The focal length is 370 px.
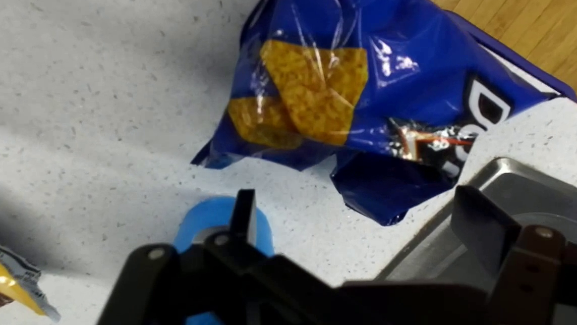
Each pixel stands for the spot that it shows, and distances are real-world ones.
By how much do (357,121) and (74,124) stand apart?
0.501 feet

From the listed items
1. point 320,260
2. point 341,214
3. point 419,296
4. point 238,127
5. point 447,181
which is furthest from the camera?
point 320,260

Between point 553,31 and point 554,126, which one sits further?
point 553,31

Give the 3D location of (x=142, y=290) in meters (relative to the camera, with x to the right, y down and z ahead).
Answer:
(-0.035, 0.031, 0.090)

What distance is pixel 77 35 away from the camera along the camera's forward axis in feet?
0.557

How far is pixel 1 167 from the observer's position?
205mm

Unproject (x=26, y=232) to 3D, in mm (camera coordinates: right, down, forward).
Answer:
(-165, 44, 232)

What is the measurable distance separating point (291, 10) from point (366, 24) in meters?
0.028

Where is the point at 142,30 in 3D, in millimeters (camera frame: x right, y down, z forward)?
(-68, -62, 171)

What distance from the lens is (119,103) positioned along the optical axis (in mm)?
189

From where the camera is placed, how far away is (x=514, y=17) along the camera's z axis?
103.3 centimetres

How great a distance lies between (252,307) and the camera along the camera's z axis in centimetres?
9.5

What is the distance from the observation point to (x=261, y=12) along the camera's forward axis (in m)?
0.135

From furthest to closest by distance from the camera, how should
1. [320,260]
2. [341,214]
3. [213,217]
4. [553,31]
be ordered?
[553,31] > [320,260] > [341,214] > [213,217]

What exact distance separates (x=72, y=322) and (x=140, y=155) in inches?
6.67

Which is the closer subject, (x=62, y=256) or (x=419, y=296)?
(x=419, y=296)

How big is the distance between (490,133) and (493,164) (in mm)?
23

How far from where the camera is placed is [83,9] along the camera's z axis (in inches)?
6.47

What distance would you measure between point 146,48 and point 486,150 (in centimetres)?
19.9

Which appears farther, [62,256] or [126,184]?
[62,256]

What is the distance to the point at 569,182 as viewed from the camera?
0.240 metres

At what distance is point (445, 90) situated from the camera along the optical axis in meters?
0.136

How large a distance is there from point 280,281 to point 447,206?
7.52 inches
